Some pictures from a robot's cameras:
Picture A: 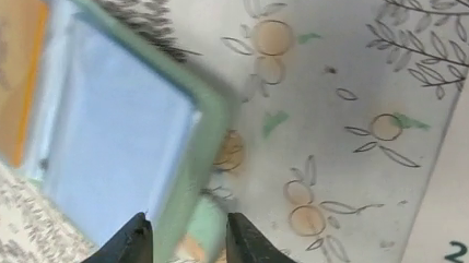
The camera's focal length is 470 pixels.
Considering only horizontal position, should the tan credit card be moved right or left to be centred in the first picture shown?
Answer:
right
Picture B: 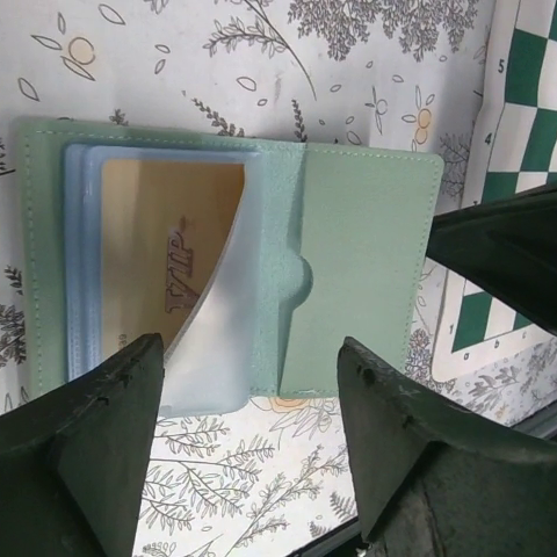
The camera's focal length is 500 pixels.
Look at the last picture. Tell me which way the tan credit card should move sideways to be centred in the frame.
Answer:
right
